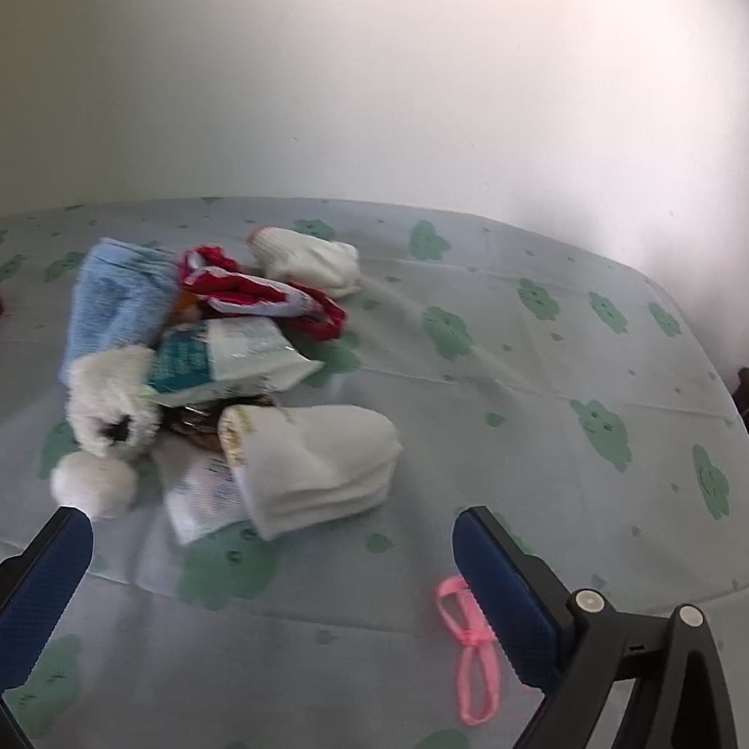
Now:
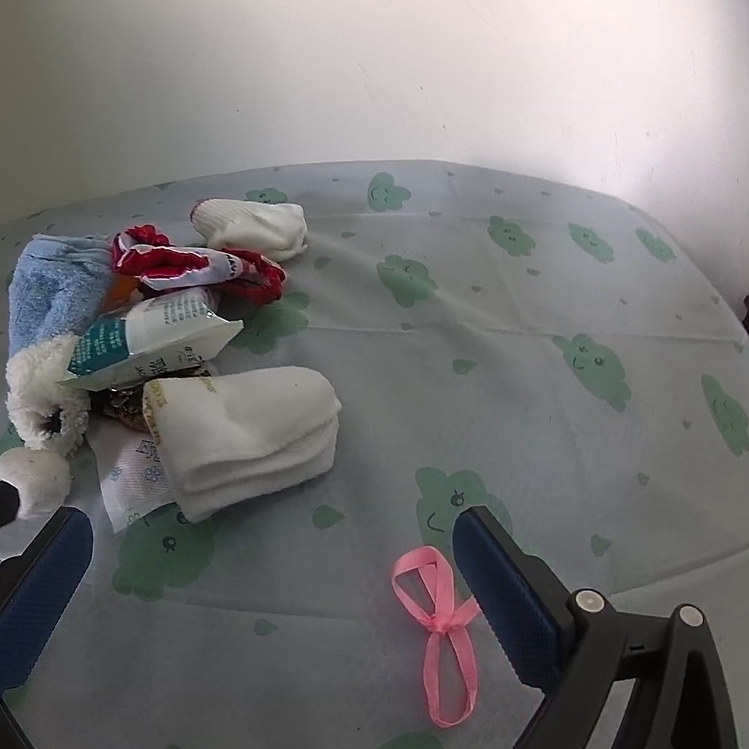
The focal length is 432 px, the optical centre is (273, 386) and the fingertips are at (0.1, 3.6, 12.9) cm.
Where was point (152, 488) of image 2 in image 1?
[222, 505]
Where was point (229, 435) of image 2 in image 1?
[309, 465]
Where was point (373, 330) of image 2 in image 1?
[418, 377]
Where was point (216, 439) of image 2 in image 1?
[298, 468]
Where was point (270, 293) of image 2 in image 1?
[331, 331]
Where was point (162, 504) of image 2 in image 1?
[233, 521]
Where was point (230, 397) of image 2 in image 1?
[307, 430]
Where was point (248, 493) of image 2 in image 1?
[319, 518]
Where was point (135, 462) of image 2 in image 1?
[205, 479]
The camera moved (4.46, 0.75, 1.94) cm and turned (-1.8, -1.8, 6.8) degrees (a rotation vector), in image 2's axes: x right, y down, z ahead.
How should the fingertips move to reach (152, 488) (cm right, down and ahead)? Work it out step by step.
Same point in image 1: (222, 505)
Lens distortion: small
With the camera's turn undone = (222, 505) rotated by (1.8, 1.8, -6.8) degrees = (250, 495)
Shift in x = 250 − 152 = 98 px
Pixels from centre = 250 − 273 = -23 px
Depth = (focal length × move right − pixels from centre × move ahead) / shift = (432 × 4.46 − (-23) × 1.94) / 98 = (1926.72 − (-44.62)) / 98 = 1971.34 / 98 = 20.1 cm
Right of the camera ≈ -5.9 cm
Down from the camera ≈ 5.0 cm
Offset = (right, down, depth) − fingertips = (-5.9, 5.0, 20.1) − (0.1, 3.6, 12.9) = (-6.0, 1.4, 7.2) cm
Between the fingers? no
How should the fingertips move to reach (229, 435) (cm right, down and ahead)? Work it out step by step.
Same point in image 1: (309, 465)
Lens distortion: small
With the camera's turn undone = (309, 465) rotated by (1.8, 1.8, -6.8) degrees = (331, 446)
Shift in x = 331 − 229 = 102 px
Pixels from centre = 331 − 273 = 58 px
Depth = (focal length × move right − pixels from centre × move ahead) / shift = (432 × 4.46 − 58 × 1.94) / 102 = (1926.72 − 112.52) / 102 = 1814.2 / 102 = 17.8 cm
Right of the camera = (x − centre x) × depth / focal length = (229 − 273) × 17.8 / 432 = -1.8 cm
Down from the camera = (y − centre y) × depth / focal length = (435 − 386) × 17.8 / 432 = 2.0 cm
Offset = (right, down, depth) − fingertips = (-1.8, 2.0, 17.8) − (0.1, 3.6, 12.9) = (-1.9, -1.6, 4.9) cm
Between the fingers? no
